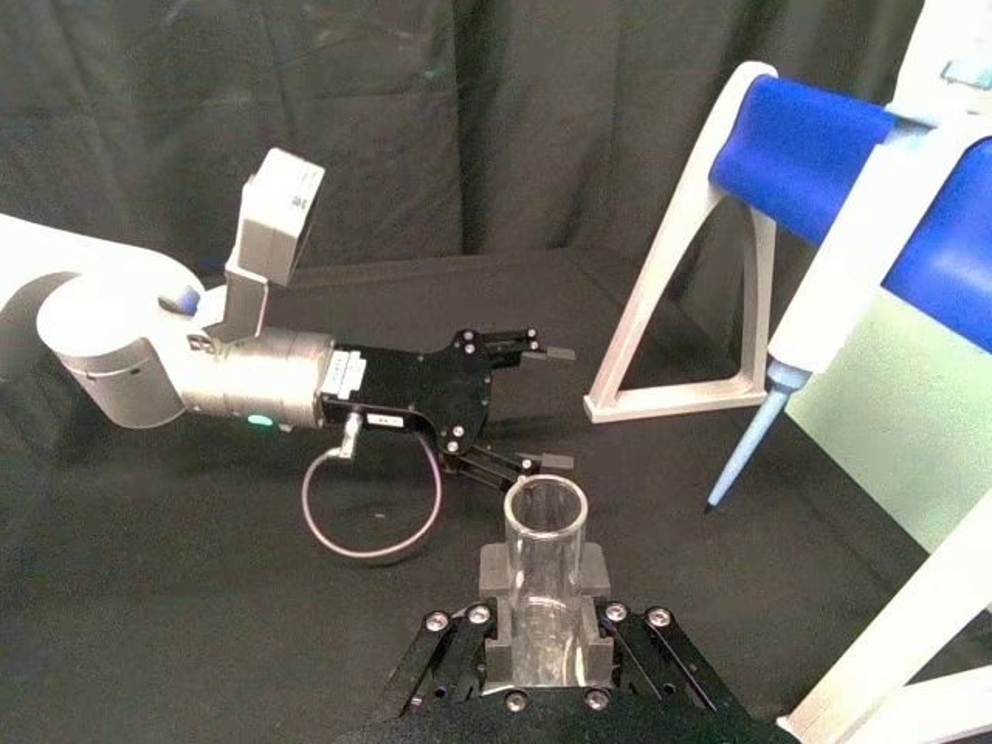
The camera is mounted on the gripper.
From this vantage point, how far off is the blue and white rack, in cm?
Roughly 25.2 cm
